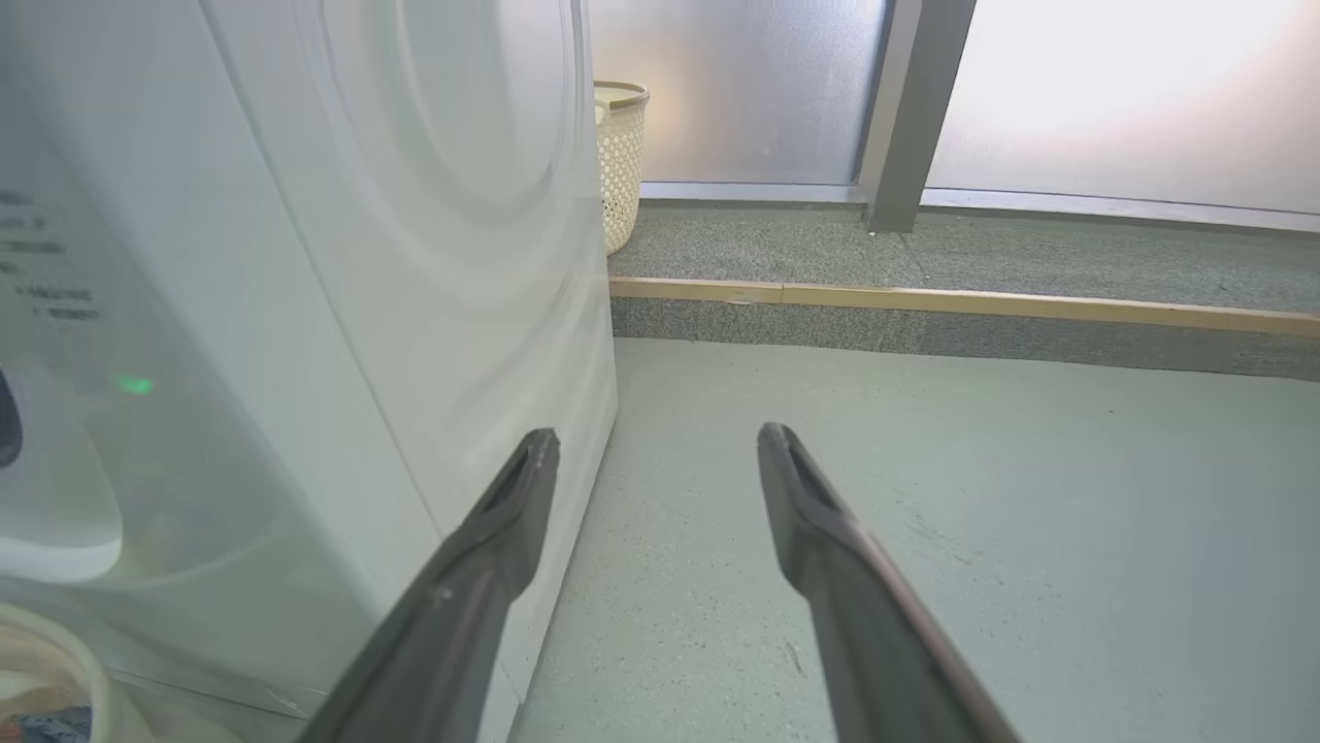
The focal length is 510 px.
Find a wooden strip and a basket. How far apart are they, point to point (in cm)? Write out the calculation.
Wooden strip: at (745, 292), depth ≈ 84.5 cm
Basket: at (625, 168), depth ≈ 81.0 cm
Offset in the image plane ≈ 27.4 cm
Depth offset = 84.5 - 81.0 = 3.5 cm
Total distance = √(offset in the image plane² + depth offset²) = √(27.4² + 3.5²) = 27.6 cm
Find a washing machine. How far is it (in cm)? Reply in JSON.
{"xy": [304, 285], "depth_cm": 17.2}
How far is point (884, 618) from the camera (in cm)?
6.6
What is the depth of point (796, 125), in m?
1.007
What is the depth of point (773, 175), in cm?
107.1
